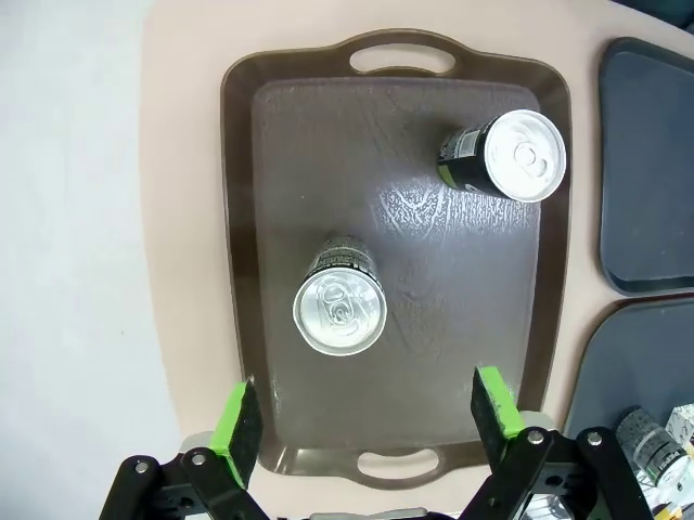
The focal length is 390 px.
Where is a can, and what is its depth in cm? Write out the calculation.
Position in the image: (341, 311)
Edges: (303, 279), (385, 318)
Size in pixels = sqrt((385 - 303)^2 + (318 - 279)^2) = 91 px
Actual size ≈ 5.1 cm
Distance = focal length * actual size / size in pixels = 390 * 5.1 / 91 = 21.9 cm
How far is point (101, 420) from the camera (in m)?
0.387
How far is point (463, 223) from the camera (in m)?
0.322
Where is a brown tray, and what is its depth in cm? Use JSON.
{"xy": [331, 145], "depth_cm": 30.8}
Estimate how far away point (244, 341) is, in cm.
32.8
